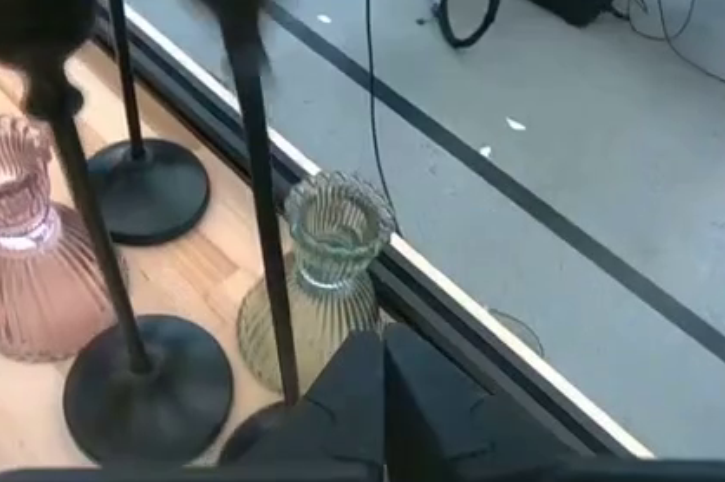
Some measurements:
Suppose the thin black stem at (120, 26) gets bumped leftward in the photo. Does that move it toward the centre?

No.

To back off from the thin black stem at (120, 26), should the gripper head left or right in the camera's view?

Right.

